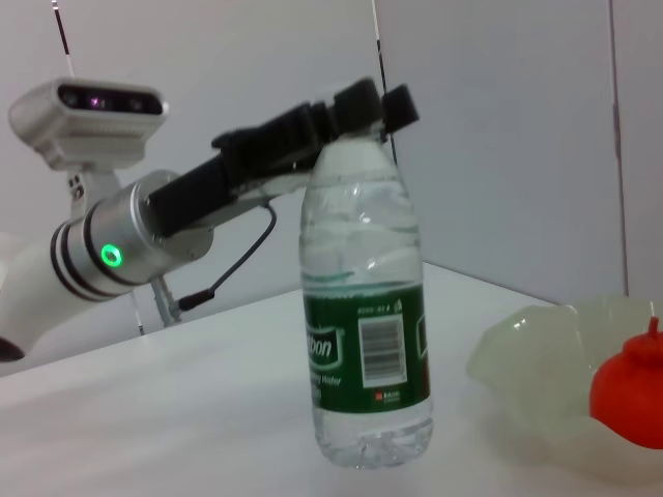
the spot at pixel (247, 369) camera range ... 66.3 centimetres
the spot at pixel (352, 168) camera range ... 29.9 centimetres
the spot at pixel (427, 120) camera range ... 83.5 centimetres
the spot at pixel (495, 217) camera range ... 75.7 centimetres
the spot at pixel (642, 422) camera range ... 39.8 centimetres
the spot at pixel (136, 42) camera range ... 77.1 centimetres
